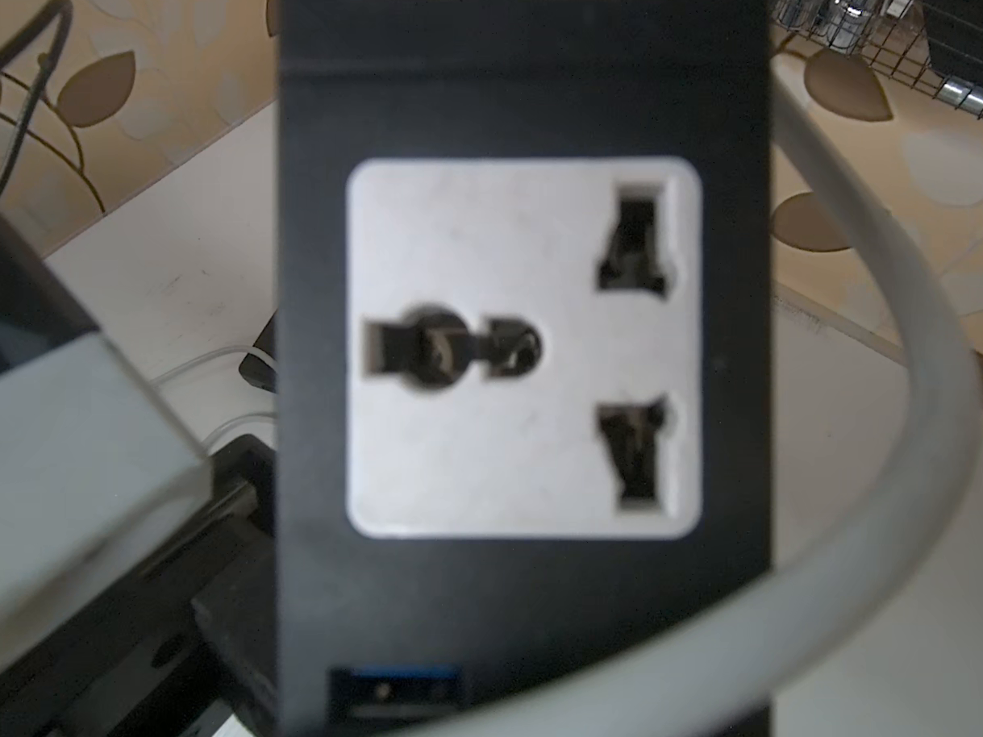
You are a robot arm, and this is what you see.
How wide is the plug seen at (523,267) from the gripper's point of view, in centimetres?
3.6 cm
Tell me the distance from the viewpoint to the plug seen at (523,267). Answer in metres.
0.056 m
